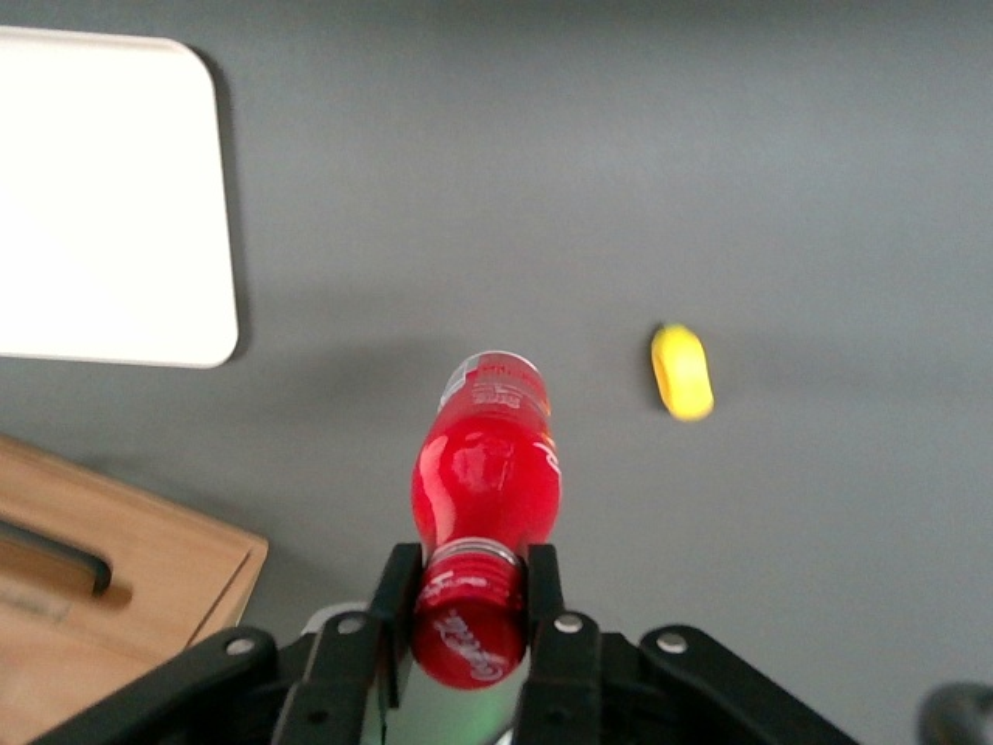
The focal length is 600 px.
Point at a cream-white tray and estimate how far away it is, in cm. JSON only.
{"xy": [109, 187], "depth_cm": 49.8}
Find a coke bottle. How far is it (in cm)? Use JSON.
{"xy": [483, 464], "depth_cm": 17.3}
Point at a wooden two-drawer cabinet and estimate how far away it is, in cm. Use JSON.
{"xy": [93, 606], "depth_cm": 47.8}
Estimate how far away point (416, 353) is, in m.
0.55
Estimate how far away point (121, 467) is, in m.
0.59
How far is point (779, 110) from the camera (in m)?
0.48
